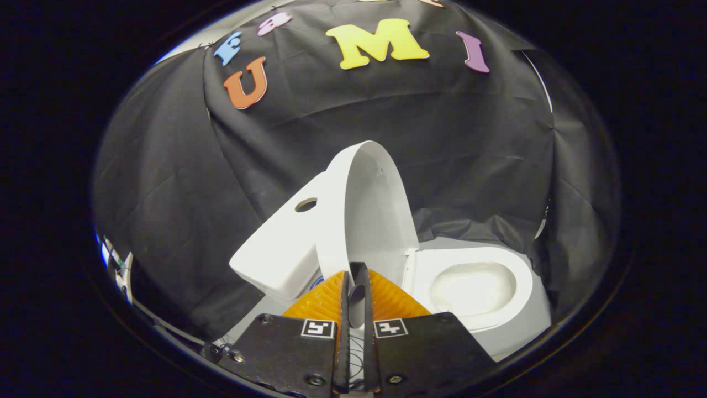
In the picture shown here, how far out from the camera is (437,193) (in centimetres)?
94.2

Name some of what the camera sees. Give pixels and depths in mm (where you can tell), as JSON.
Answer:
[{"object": "toilet lid", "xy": [367, 215]}, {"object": "black cloth wall", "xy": [165, 182]}, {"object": "light grey floor", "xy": [519, 337]}, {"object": "square marker", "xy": [318, 328], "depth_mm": 60}]

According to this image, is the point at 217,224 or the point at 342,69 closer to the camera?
the point at 342,69

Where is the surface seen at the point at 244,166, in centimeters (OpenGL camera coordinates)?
(-73.6, 26.2, -96.3)

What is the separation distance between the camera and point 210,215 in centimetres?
80.7

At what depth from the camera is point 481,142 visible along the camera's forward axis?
0.692 m

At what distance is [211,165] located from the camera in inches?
31.29

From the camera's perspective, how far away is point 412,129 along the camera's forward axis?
73.7 cm

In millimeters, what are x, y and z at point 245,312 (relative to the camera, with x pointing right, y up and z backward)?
(-789, -890, -792)

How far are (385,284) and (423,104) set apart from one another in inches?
32.33

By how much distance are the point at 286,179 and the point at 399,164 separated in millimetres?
662

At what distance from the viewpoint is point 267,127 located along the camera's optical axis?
0.811 meters

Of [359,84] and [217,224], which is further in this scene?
[217,224]

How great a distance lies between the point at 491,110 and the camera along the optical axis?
0.555m

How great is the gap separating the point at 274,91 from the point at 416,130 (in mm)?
760

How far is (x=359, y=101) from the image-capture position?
68.3cm

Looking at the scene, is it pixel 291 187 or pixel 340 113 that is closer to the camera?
pixel 340 113

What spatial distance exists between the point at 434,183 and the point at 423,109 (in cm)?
45.2
